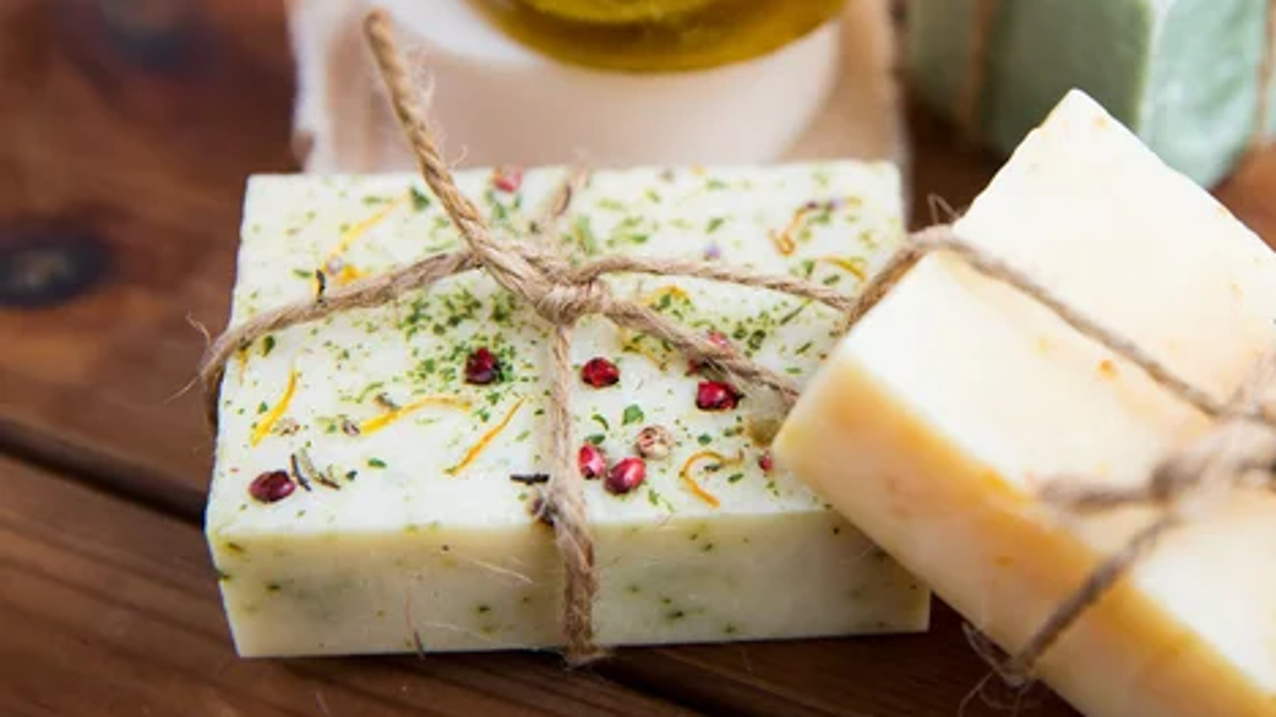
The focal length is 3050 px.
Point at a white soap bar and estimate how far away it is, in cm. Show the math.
Location: (464, 443)
Edge pixels: (219, 459), (813, 366)
Size in the image = √((813 - 219)² + (459 - 366)²) = 601 px
Real size ≈ 7.3 cm
Distance from the camera = focal length · real size / size in the image = 3050 · 7.3 / 601 = 37.0 cm
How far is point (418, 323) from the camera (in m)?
0.38
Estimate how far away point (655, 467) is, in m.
0.36
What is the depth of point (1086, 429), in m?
0.35
